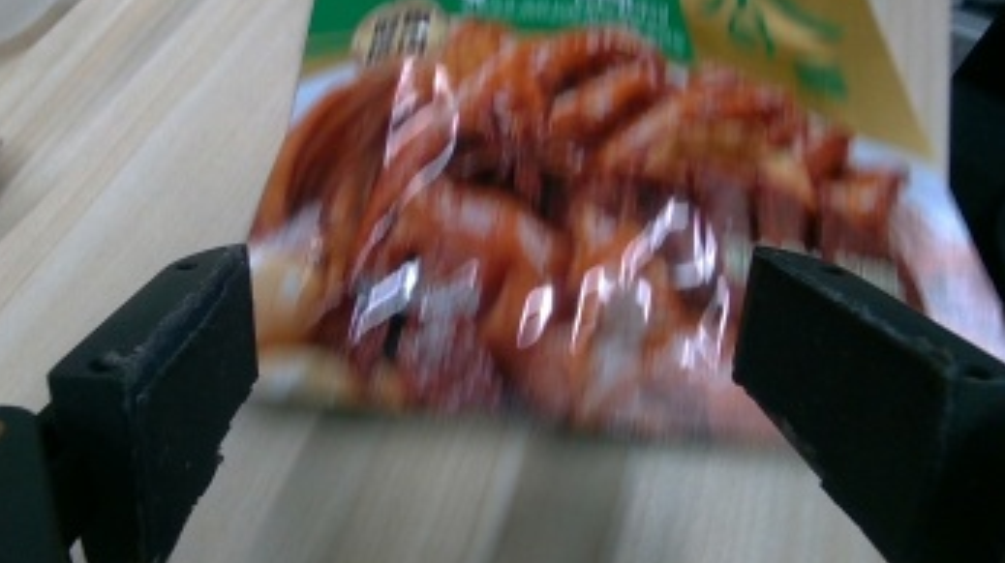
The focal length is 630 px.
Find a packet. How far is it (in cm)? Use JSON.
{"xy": [460, 198], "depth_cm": 13.8}
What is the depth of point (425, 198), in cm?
13.7
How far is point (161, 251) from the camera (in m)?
0.14
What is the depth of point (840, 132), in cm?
15.8
